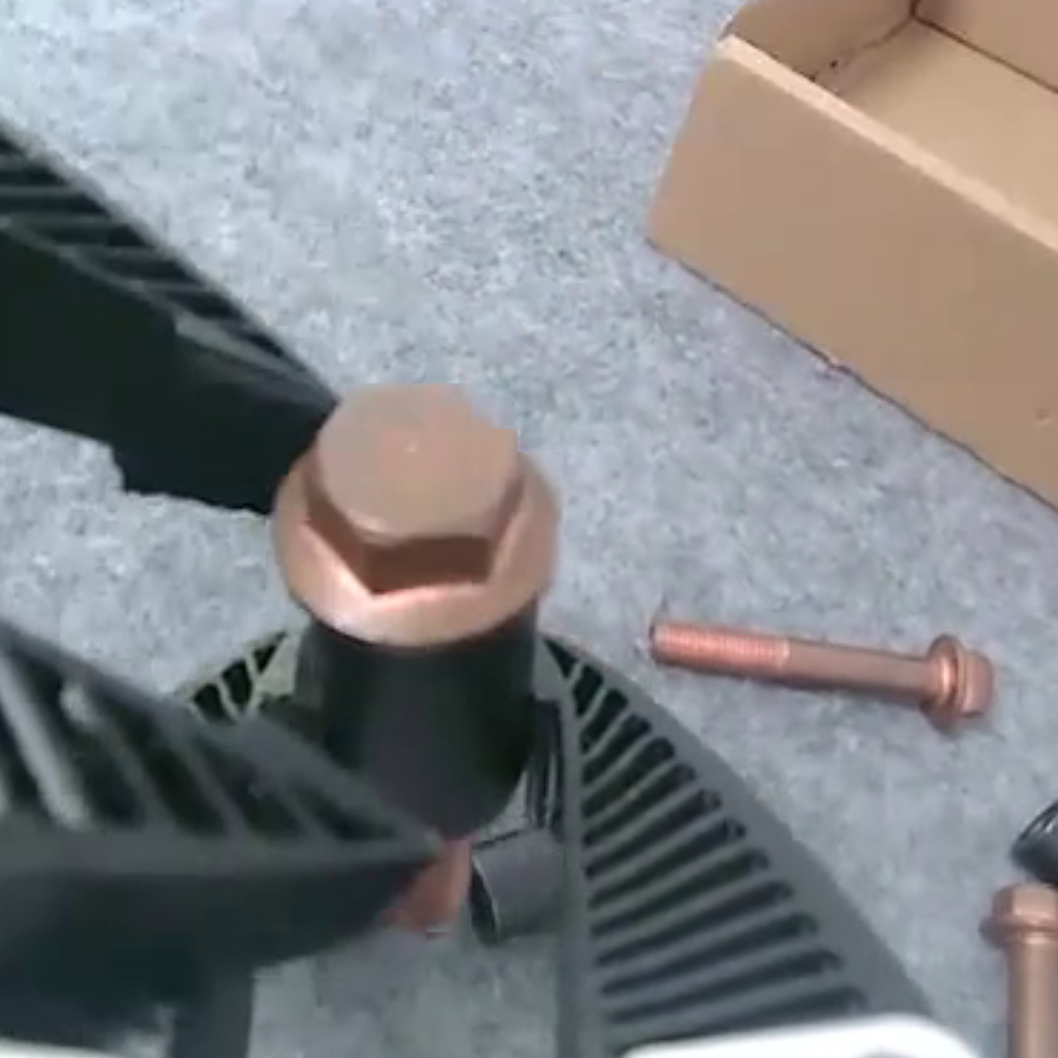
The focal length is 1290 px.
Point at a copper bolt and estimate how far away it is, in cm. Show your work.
Position in the image: (945, 684)
Edge pixels: (696, 623), (991, 693)
Size in the image = √((991 - 696)² + (693 - 623)²) = 303 px
True size ≈ 6.6 cm
Depth = focal length · true size / size in the image = 1290 · 6.6 / 303 = 28.1 cm
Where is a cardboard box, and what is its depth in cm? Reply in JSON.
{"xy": [1016, 130], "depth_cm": 44.2}
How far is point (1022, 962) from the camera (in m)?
0.252
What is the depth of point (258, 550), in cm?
28.8
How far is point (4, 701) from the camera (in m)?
0.072
